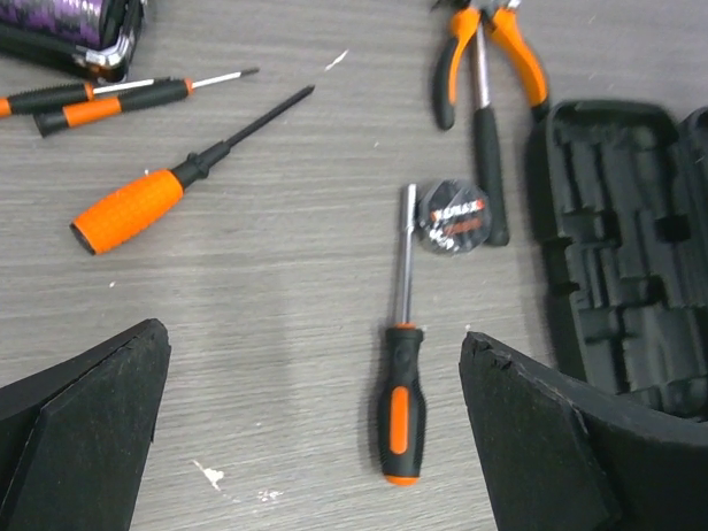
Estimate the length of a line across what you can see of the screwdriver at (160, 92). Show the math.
Real size ≈ 14.1 cm
Edges: (37, 125), (255, 67)
Apparent size = √((255 - 37)² + (125 - 67)²) = 226 px
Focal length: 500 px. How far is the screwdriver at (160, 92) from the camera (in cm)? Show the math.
Distance from the camera = focal length × real size / apparent size = 500 × 14.1 / 226 = 31.2 cm
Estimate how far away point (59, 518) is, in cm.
8.6
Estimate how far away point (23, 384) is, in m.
0.094
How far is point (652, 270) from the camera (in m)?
0.380
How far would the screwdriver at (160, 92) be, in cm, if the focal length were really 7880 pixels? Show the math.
Distance from the camera = focal length × real size / apparent size = 7880 × 14.1 / 226 = 491.6 cm
